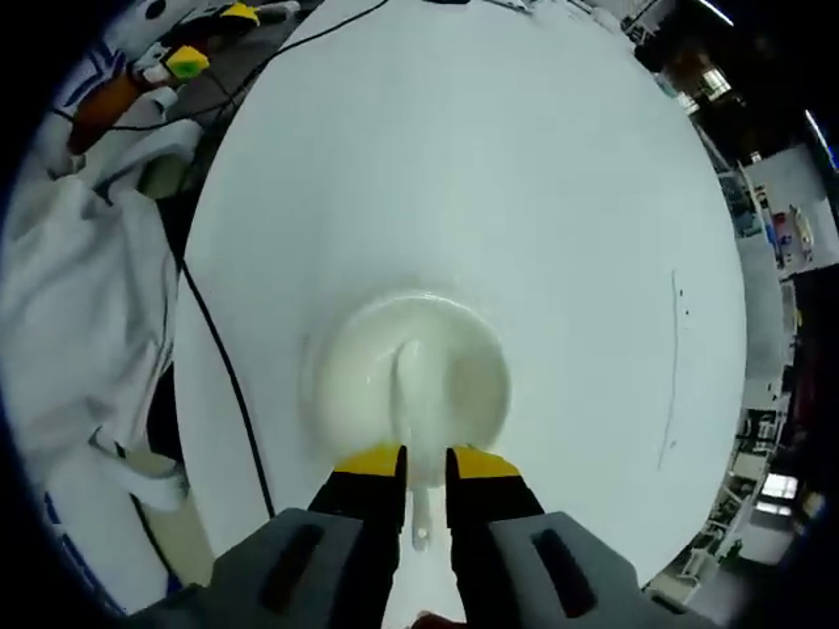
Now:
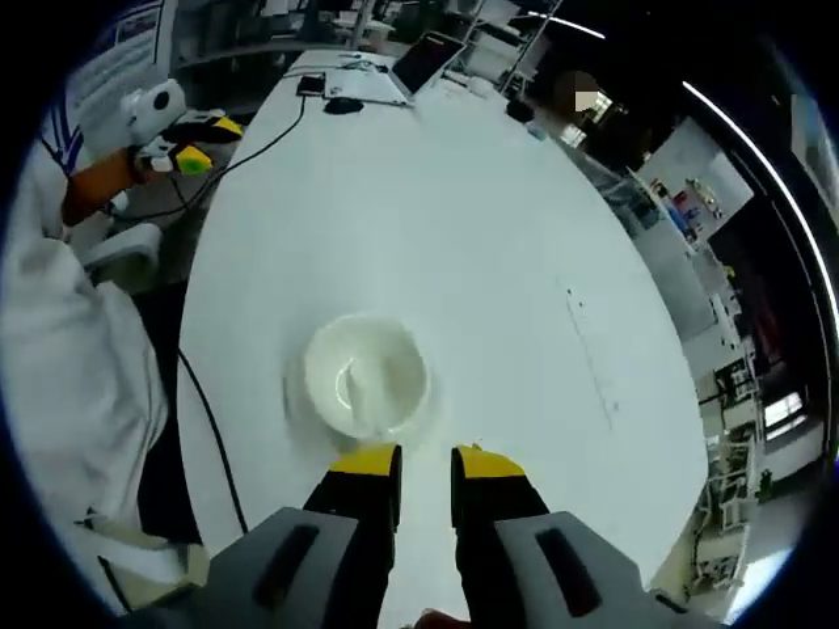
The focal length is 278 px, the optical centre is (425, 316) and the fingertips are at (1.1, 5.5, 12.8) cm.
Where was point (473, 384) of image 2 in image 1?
[552, 393]
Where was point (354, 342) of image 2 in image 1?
[415, 328]
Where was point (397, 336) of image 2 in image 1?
[476, 332]
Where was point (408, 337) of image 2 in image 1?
[489, 335]
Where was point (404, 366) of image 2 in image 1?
[479, 375]
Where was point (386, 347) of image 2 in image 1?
[457, 345]
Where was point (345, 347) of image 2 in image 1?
[400, 330]
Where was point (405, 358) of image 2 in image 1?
[483, 365]
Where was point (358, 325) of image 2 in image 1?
[425, 310]
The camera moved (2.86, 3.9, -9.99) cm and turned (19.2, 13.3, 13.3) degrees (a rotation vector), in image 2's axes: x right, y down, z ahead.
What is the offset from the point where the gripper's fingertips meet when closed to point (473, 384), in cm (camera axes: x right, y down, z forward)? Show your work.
Match in image 1: (552, 393)
Lens distortion: small
With the camera's turn undone = (552, 393) rotated by (-19.2, -13.3, -13.3) degrees = (518, 467)
Parallax in y = 467 - 384 = 83 px
Pixels from centre = 467 - 316 = 151 px
Depth = (focal length * move down - pixels from centre * move ahead) / parallax = (278 * 3.9 - 151 * (-9.99)) / 83 = (1084.2 - (-1508.49)) / 83 = 2592.69 / 83 = 31.2 cm
Right of the camera ~ 5.6 cm
Down from the camera ~ 7.9 cm
Offset = (right, down, depth) - fingertips = (5.6, 7.9, 31.2) - (1.1, 5.5, 12.8) = (4.5, 2.4, 18.4) cm
If I closed now, would that point be between the fingertips? no
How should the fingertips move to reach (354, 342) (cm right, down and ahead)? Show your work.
Match in image 1: (415, 328)
Lens distortion: small
With the camera's turn undone = (415, 328) rotated by (-19.2, -13.3, -13.3) degrees = (360, 439)
Parallax in y = 439 - 342 = 97 px
Pixels from centre = 439 - 316 = 123 px
Depth = (focal length * move down - pixels from centre * move ahead) / parallax = (278 * 3.9 - 123 * (-9.99)) / 97 = (1084.2 - (-1228.77)) / 97 = 2312.97 / 97 = 23.8 cm
Right of the camera ~ -6.3 cm
Down from the camera ~ 2.3 cm
Offset = (right, down, depth) - fingertips = (-6.3, 2.3, 23.8) - (1.1, 5.5, 12.8) = (-7.4, -3.2, 11.0) cm
If I closed now, would that point be between the fingertips? no
